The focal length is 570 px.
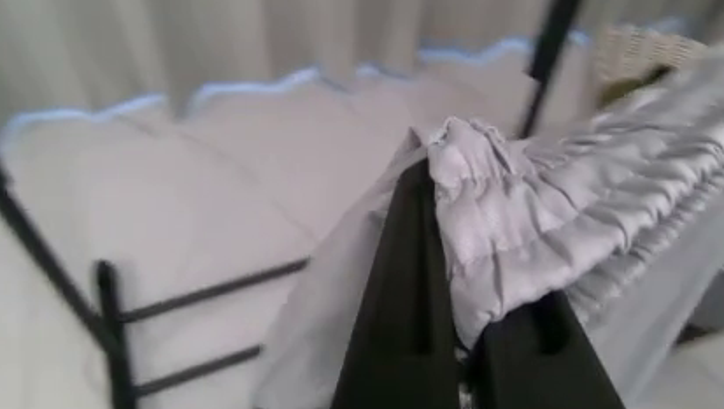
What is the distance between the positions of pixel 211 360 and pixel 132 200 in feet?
1.328

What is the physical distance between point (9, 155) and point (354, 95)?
78.3 cm

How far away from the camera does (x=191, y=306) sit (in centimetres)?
106.5

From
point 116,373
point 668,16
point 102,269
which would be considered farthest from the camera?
point 668,16

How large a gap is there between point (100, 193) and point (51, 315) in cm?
28.0

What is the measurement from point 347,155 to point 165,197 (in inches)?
15.95

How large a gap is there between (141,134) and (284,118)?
1.072 ft

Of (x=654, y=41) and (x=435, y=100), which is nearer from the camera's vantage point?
(x=654, y=41)

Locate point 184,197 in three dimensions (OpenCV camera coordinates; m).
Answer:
(-0.368, -0.015, 1.222)

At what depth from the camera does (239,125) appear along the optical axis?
4.468 ft

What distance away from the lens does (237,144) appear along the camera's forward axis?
4.347ft

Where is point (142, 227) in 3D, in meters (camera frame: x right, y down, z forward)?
(-0.434, 0.045, 1.168)

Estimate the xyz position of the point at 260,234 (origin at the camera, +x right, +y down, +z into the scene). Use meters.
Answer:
(-0.202, 0.060, 1.174)

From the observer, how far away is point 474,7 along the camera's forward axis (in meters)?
1.442

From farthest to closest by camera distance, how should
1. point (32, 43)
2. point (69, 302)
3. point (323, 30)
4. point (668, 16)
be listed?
point (668, 16), point (323, 30), point (32, 43), point (69, 302)

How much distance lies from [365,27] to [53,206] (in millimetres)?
786

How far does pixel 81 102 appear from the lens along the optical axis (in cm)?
133.0

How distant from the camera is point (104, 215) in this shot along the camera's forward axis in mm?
1182

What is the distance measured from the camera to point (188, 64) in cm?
131.5

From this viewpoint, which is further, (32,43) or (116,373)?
(32,43)

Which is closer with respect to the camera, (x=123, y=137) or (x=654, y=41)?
(x=654, y=41)

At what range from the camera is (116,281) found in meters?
1.078

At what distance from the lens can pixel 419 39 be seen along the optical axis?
4.735 feet
